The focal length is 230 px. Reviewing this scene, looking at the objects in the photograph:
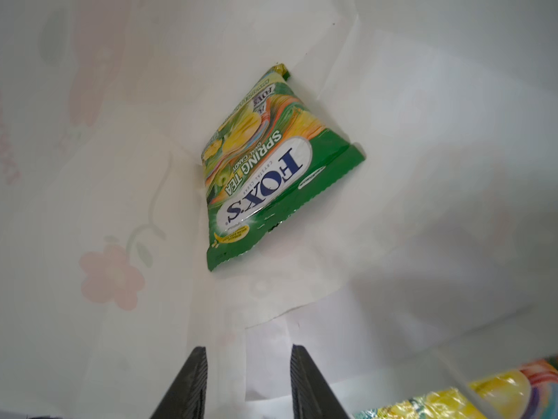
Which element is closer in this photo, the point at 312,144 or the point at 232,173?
the point at 312,144

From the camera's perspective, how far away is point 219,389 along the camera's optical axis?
0.411 feet

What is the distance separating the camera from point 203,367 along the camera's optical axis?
7.3cm

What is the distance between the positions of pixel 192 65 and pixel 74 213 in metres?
0.171

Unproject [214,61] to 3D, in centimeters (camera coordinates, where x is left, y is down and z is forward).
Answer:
(6.6, -13.7, 23.6)

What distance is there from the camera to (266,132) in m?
0.209

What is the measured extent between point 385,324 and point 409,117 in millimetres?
93

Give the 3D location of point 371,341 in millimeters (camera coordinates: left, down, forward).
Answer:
(-41, 56, 110)

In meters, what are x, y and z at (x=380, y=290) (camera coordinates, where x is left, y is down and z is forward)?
(-0.046, 0.036, 0.116)

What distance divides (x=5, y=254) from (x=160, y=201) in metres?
0.113

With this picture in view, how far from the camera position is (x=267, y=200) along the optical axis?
187 millimetres

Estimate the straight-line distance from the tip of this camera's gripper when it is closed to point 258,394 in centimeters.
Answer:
4.3

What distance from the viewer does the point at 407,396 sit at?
0.304 feet

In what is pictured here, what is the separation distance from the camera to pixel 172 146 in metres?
0.254

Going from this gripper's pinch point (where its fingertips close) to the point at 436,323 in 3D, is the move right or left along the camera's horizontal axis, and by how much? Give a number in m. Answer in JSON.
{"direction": "right", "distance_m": 0.074}

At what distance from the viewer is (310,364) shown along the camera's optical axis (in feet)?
0.254

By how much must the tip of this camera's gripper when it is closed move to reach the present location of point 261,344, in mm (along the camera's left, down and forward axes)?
(-3, 19, 46)

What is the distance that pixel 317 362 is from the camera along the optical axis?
0.119m

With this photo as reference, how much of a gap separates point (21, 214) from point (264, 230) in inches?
5.69

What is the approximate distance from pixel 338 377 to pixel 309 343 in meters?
0.020

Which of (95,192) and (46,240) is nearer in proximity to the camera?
(46,240)

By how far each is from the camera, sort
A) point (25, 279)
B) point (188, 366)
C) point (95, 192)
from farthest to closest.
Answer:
point (95, 192)
point (25, 279)
point (188, 366)

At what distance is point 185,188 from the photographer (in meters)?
0.238

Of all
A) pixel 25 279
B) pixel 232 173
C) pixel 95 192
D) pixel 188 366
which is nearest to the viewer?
pixel 188 366

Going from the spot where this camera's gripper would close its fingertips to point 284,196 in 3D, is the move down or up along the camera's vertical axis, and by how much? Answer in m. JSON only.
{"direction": "up", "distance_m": 0.065}

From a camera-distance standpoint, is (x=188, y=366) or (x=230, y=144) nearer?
(x=188, y=366)

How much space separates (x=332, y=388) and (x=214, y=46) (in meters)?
0.268
